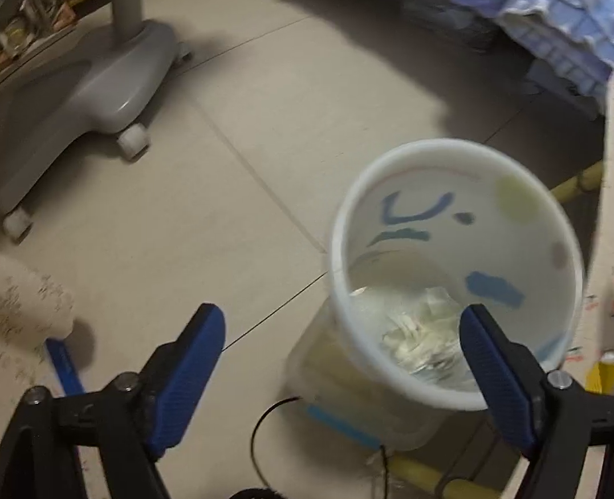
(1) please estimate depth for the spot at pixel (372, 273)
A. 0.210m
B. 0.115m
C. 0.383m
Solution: C
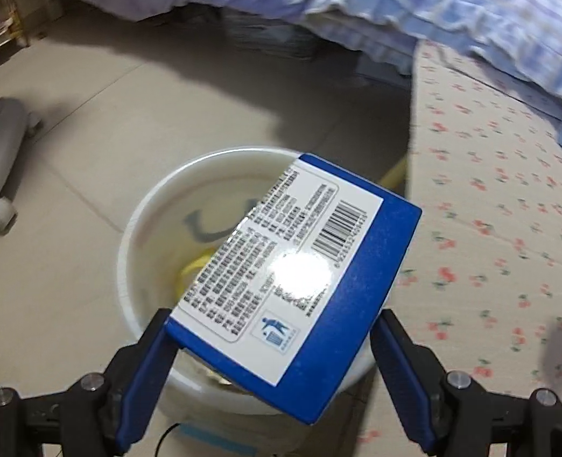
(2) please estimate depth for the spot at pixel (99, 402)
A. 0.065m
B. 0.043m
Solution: A
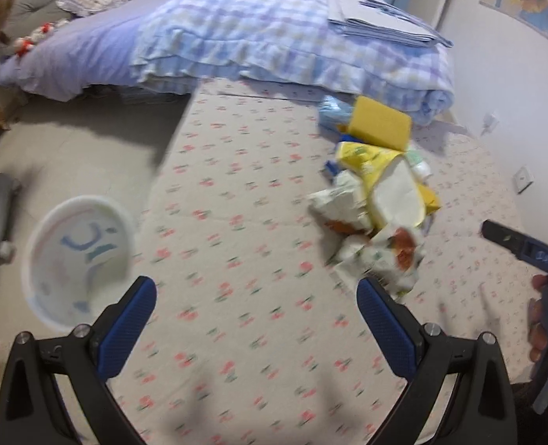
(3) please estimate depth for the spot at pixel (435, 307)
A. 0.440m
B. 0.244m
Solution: B
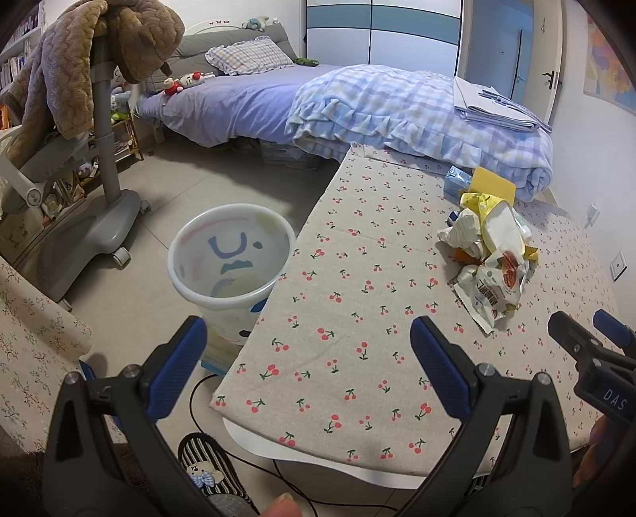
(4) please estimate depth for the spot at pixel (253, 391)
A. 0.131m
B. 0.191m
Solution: B
